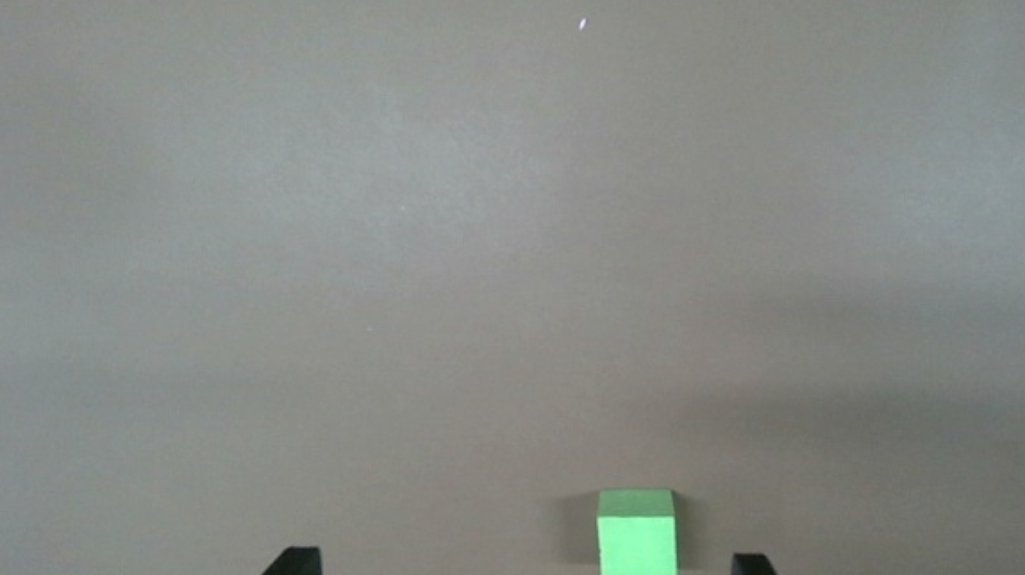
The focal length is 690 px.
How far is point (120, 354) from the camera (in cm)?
61.3
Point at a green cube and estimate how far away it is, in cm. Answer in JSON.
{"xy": [634, 516], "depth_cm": 54.0}
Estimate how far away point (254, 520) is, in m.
0.63
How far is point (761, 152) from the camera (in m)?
0.55
